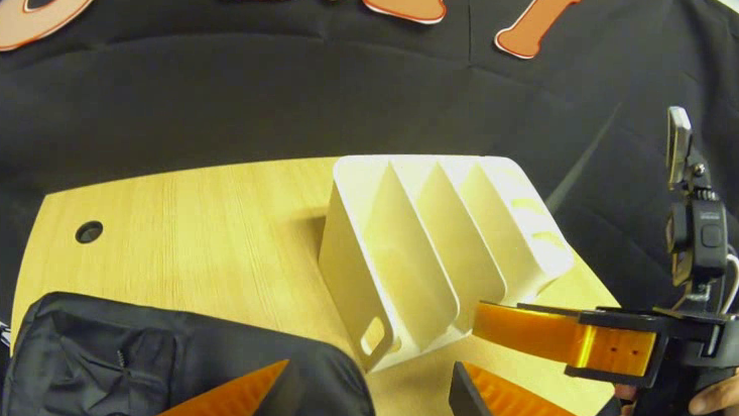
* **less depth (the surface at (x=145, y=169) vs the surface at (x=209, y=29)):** surface at (x=209, y=29)
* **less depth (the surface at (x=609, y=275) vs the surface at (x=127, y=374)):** surface at (x=127, y=374)
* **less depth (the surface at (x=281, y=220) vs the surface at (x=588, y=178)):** surface at (x=281, y=220)
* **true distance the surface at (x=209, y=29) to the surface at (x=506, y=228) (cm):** 53.6
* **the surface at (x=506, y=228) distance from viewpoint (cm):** 42.9
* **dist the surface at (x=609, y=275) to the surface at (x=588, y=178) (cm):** 47.8
